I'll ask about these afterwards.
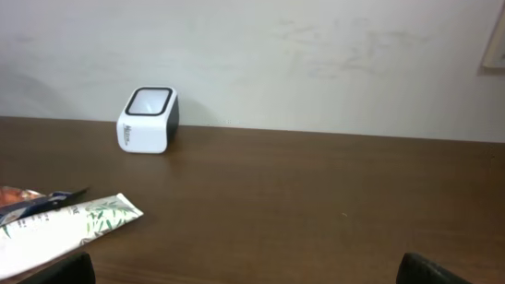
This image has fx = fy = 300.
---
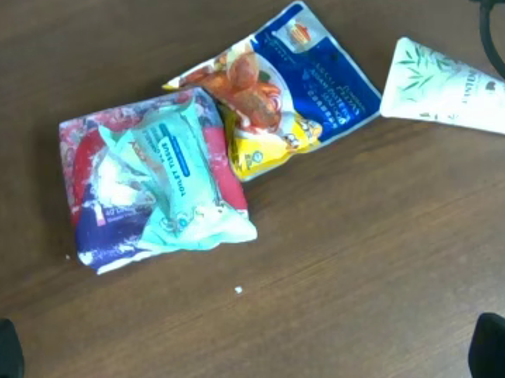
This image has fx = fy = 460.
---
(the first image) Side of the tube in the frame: left.
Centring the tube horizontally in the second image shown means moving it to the left.
